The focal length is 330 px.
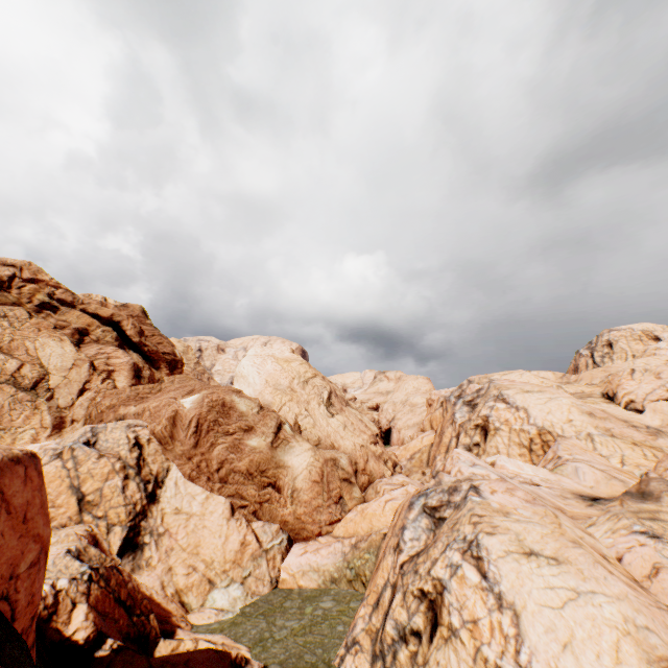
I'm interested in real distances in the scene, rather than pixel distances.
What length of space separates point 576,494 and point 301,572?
722 inches

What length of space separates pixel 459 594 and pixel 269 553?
1671 centimetres

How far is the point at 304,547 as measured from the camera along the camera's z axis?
1003 inches

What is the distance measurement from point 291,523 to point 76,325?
32138 mm

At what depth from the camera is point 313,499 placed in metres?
27.4

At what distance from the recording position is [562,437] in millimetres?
29531

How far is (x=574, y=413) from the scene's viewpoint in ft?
101

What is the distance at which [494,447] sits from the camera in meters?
33.0

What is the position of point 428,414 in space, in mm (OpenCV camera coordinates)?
(18224, 15606, 64438)

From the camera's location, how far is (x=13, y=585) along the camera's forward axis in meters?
6.80

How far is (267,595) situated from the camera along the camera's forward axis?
21.5m

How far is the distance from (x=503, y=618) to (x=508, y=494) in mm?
5443

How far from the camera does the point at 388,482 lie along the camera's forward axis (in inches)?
1217

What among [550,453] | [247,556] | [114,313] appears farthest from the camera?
[114,313]

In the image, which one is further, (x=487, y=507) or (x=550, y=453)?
(x=550, y=453)

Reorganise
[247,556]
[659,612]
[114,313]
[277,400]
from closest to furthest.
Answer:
1. [659,612]
2. [247,556]
3. [277,400]
4. [114,313]

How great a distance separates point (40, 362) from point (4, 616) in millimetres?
32035

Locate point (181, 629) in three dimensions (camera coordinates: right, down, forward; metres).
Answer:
(-7.61, 14.73, 16.62)

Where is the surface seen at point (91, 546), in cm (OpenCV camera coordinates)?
(-1107, 969, 1523)

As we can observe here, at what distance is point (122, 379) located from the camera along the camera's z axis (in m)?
36.7

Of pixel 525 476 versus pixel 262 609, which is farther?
pixel 525 476

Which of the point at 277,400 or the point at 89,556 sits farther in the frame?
the point at 277,400

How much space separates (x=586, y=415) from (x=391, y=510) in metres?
20.3
